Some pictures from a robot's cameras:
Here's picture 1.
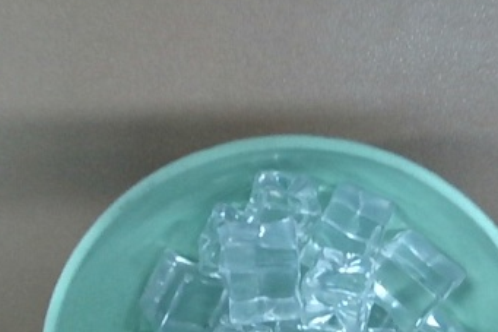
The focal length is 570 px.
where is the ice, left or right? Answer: right
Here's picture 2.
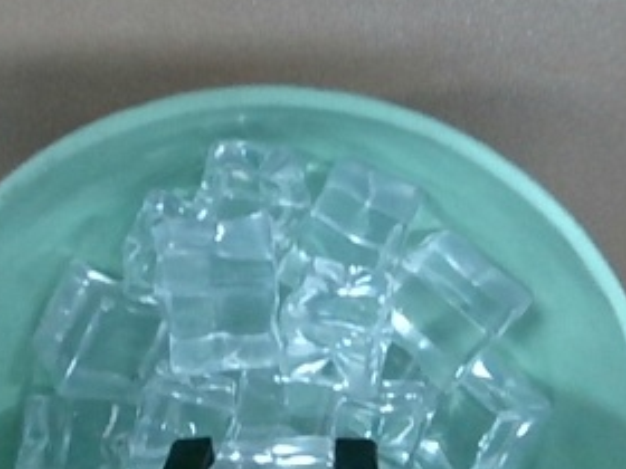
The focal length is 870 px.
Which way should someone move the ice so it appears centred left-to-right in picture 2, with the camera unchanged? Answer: left
